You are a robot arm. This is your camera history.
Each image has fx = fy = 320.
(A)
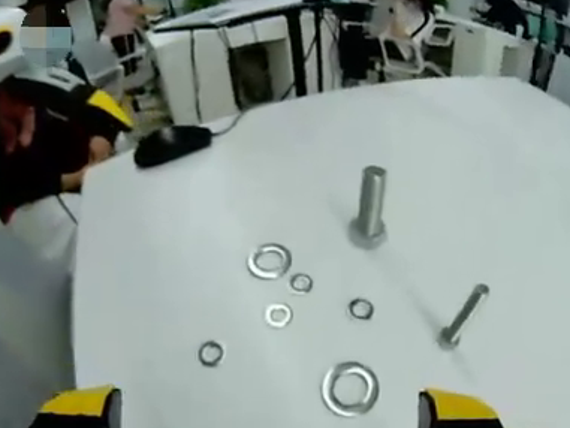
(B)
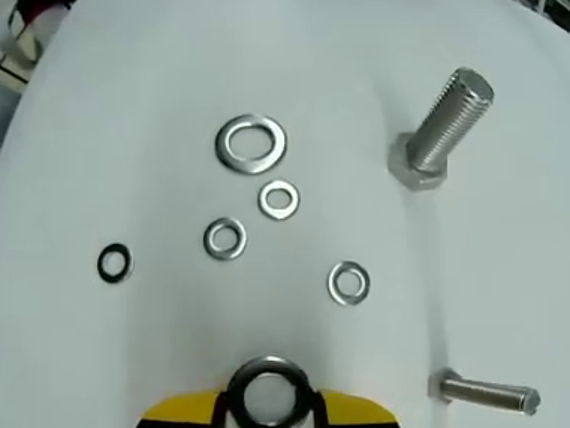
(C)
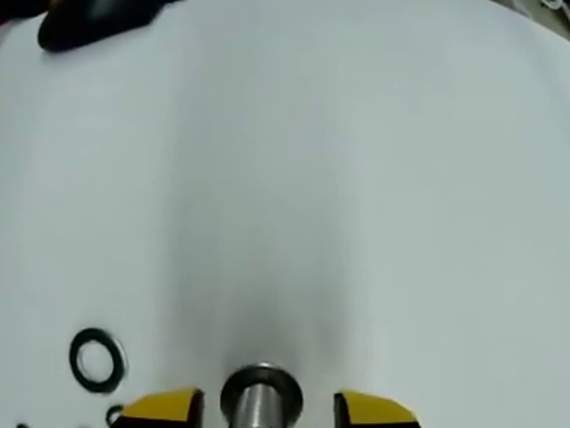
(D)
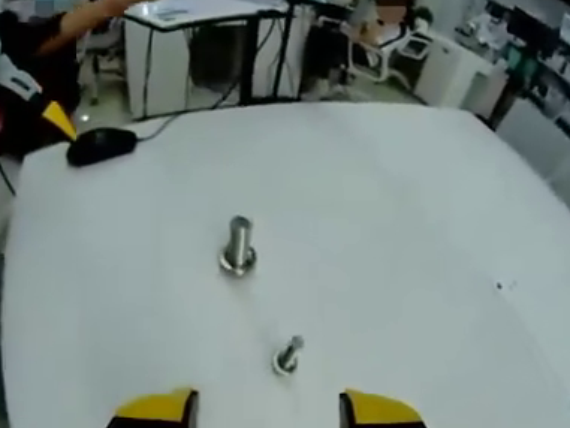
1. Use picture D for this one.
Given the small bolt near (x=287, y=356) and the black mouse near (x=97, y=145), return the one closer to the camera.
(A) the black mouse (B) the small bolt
B
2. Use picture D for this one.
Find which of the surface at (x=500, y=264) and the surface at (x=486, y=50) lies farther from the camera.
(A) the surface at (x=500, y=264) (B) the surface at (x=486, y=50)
B
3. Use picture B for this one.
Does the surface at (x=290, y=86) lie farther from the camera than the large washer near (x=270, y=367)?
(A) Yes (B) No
A
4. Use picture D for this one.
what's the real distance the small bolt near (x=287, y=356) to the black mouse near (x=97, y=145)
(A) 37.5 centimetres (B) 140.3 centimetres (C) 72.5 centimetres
A
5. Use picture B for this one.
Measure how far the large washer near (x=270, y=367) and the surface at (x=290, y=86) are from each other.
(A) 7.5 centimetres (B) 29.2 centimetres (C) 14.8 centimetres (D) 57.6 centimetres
C
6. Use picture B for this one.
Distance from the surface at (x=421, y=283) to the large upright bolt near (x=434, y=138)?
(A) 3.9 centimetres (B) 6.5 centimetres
B
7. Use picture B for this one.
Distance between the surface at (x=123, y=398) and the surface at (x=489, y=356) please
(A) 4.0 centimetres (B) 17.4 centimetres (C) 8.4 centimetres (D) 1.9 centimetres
B
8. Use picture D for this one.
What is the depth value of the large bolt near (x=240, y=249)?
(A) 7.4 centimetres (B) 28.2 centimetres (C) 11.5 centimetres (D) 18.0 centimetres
B
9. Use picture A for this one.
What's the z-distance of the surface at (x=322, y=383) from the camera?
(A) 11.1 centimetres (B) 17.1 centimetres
B
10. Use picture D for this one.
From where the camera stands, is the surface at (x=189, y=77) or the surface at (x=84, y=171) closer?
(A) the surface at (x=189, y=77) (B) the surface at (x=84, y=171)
B
